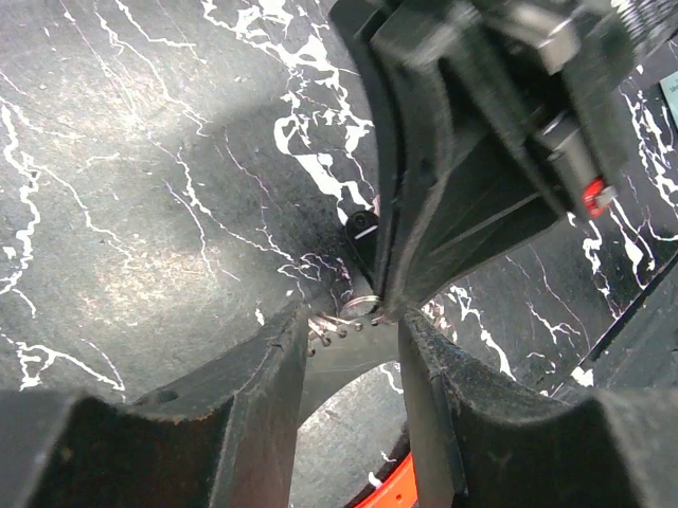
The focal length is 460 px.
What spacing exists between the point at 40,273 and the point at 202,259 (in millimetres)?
62

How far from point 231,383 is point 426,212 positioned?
0.088 m

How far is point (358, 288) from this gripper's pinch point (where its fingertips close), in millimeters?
85

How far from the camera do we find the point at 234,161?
0.225 m

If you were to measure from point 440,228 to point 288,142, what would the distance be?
108 mm

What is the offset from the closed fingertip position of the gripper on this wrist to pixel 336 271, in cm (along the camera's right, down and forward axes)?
(-0.5, -1.0, 8.2)

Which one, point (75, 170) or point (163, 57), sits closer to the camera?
point (75, 170)

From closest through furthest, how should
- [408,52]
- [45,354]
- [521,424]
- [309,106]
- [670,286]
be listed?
[521,424]
[408,52]
[45,354]
[309,106]
[670,286]

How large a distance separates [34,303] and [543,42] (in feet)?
0.641

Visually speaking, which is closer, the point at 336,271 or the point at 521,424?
the point at 521,424

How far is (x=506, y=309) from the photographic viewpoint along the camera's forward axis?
0.265m

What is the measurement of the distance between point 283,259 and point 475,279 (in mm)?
113

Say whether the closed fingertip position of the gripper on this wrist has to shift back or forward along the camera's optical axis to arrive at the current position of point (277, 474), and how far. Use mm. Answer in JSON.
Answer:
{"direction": "back", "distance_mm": 55}

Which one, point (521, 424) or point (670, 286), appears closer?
point (521, 424)

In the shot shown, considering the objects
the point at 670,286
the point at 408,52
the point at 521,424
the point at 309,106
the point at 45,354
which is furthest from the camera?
the point at 670,286

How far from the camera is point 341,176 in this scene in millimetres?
244

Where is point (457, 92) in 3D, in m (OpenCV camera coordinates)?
(0.030, -0.041, 0.116)

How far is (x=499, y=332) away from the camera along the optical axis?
0.260 metres

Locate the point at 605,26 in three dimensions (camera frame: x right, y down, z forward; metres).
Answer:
(0.062, -0.053, 0.104)

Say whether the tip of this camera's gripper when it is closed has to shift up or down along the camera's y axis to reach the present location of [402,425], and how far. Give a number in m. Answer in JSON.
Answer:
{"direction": "down", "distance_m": 0.067}

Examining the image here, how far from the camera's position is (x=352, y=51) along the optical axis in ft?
0.446

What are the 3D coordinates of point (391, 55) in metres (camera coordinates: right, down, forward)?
(0.013, -0.049, 0.113)

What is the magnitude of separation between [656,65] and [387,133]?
363 mm

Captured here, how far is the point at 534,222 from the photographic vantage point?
0.169 m

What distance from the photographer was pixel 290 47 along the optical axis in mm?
250

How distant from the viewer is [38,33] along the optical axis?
20.5cm

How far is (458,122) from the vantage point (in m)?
0.122
